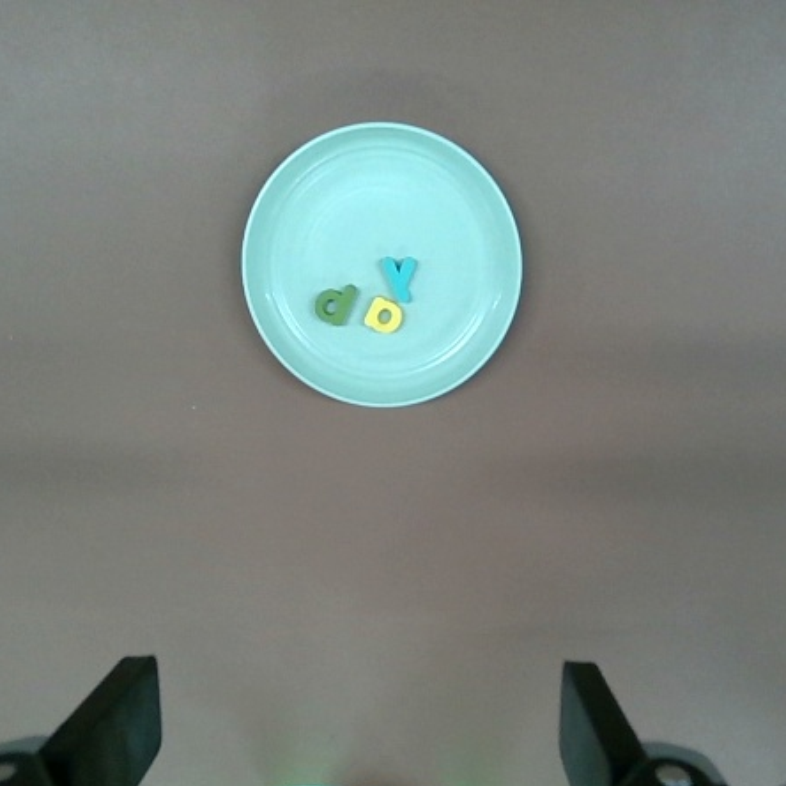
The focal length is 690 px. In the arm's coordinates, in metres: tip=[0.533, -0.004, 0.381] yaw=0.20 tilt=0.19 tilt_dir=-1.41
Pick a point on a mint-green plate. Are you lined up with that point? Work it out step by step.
Mint-green plate: pixel (369, 193)
Spot straight below the gripper: (395, 354)
Offset right in the image ≈ -0.016 m
Offset up in the image ≈ 0.118 m
Image right, in the arm's axes = (cos(yaw), sin(yaw)) = (cos(0.20), sin(0.20)) = (0.980, 0.199)
Image up, in the arm's axes = (-sin(yaw), cos(yaw)) = (-0.199, 0.980)
Move = offset right × image right + offset up × image up = -0.016 × (0.980, 0.199) + 0.118 × (-0.199, 0.980) = (-0.039, 0.112) m
Target = tip + move = (0.533, -0.004) + (-0.039, 0.112) = (0.494, 0.108) m
Distance to move = √((-0.039)² + 0.112²) = 0.119 m
Lined up (within 0.02 m)? 0.119 ≥ 0.02, so no
